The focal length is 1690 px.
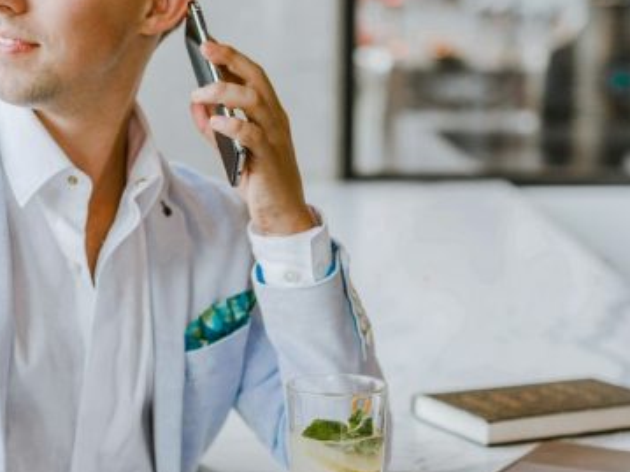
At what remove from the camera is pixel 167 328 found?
161 cm

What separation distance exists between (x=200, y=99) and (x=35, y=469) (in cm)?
37

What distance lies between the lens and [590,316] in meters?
2.51

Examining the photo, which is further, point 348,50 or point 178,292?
point 348,50

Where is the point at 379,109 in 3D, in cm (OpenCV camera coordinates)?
(19, -37, 491)

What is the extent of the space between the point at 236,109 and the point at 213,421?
1.01 feet

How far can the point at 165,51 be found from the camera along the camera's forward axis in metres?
4.44

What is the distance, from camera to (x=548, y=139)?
17.1 ft

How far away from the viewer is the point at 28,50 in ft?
5.04

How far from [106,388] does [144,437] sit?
70 millimetres

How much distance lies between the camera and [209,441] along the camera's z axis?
5.40 feet

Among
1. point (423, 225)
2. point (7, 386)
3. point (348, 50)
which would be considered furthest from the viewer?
point (348, 50)

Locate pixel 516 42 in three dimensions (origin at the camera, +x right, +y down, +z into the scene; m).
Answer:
(0.61, -0.59, 5.16)

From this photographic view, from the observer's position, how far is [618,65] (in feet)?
16.3

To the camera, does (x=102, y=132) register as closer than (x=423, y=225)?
Yes

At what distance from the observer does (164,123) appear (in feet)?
14.6

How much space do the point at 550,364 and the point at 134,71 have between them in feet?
2.50

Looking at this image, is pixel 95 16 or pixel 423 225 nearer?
pixel 95 16

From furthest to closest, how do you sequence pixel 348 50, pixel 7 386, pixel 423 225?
1. pixel 348 50
2. pixel 423 225
3. pixel 7 386

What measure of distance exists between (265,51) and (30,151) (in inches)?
117

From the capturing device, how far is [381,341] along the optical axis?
2.29m

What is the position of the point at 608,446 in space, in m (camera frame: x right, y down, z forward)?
(0.29, 0.21, 1.69)

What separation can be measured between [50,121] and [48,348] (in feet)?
0.72
